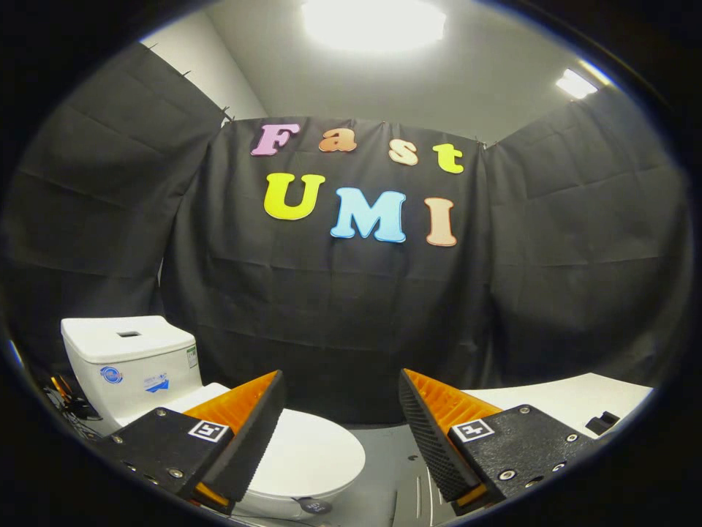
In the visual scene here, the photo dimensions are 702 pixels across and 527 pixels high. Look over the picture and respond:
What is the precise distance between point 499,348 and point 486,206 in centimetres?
83.2

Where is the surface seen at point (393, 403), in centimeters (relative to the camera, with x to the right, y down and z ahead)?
(20.1, 75.2, 93.5)

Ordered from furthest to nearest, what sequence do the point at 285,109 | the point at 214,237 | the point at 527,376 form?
the point at 285,109 → the point at 214,237 → the point at 527,376

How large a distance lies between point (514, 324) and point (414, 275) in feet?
1.710

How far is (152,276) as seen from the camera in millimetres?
886

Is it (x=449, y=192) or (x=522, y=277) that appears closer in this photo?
(x=522, y=277)

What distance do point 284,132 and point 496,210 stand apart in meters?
1.362

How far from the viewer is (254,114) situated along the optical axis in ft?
7.175

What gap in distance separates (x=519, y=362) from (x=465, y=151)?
1413mm

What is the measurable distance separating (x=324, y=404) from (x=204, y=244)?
104.4cm

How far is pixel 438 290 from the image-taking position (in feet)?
3.431

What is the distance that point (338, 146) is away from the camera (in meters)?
1.255

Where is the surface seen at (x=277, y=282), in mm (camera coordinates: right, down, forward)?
(-322, 92, 1013)

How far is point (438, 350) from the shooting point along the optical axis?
1000 mm

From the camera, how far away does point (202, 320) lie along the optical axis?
0.930 meters

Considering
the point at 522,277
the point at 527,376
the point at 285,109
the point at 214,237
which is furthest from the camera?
the point at 285,109

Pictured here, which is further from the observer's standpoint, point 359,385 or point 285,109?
point 285,109

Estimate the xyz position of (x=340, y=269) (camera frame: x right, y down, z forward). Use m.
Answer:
(-0.046, 0.031, 1.045)

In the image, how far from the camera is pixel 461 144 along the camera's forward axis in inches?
50.65

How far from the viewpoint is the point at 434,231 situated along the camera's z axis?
111.9cm

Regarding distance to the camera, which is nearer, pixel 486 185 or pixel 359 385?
pixel 359 385

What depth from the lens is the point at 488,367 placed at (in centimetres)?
85.4

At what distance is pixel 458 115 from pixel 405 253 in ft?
6.949
